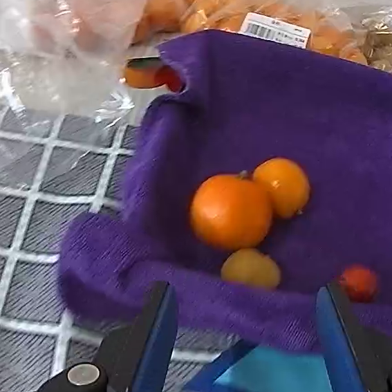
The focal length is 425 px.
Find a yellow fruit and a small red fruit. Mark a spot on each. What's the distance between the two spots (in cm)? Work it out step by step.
Yellow fruit: pixel (251, 269), depth ≈ 19.9 cm
Small red fruit: pixel (358, 283), depth ≈ 20.7 cm
Offset across the image ≈ 5.5 cm
Depth offset = 20.7 - 19.9 = 0.8 cm
Distance = √(offset across the image² + depth offset²) = √(5.5² + 0.8²) = 5.6 cm
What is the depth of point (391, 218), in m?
0.266
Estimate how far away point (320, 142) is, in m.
0.299
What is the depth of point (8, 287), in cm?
19.3
